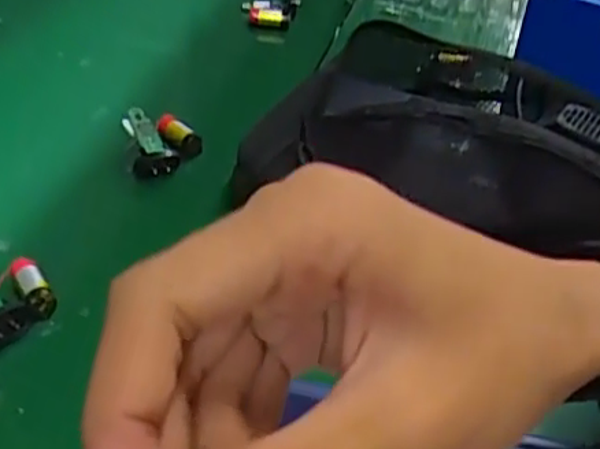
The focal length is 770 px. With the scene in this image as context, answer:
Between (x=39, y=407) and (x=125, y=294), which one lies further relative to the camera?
(x=39, y=407)

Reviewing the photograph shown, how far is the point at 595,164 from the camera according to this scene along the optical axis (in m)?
0.454

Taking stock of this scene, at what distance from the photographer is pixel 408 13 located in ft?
2.456

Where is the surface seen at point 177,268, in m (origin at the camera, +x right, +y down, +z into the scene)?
(-0.024, 0.009, 0.150)

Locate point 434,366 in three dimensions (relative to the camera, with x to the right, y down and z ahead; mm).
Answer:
(28, 29, 157)

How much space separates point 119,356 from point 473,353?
0.238ft

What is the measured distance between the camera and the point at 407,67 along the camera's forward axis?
22.06 inches

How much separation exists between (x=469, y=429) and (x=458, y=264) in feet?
0.115

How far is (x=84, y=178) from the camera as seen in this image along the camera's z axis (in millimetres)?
570

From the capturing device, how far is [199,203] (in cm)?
56.3

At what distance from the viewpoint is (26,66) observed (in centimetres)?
66.9

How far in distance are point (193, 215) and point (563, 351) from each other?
16.28 inches

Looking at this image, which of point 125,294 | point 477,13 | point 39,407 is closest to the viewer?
point 125,294

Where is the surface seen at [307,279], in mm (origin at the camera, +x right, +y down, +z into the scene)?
(2, 11, 153)

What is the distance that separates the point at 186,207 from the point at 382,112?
16.6 cm

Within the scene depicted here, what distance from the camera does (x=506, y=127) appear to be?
47.1 centimetres

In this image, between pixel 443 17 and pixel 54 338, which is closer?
pixel 54 338

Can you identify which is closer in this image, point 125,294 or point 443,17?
point 125,294

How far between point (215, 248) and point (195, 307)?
12mm

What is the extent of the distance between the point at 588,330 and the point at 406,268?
60mm

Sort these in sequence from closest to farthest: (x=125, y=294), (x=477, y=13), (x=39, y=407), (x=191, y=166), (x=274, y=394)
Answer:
(x=125, y=294) → (x=274, y=394) → (x=39, y=407) → (x=191, y=166) → (x=477, y=13)

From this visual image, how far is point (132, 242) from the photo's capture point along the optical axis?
56.8 centimetres

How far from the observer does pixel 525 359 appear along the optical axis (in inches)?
6.65
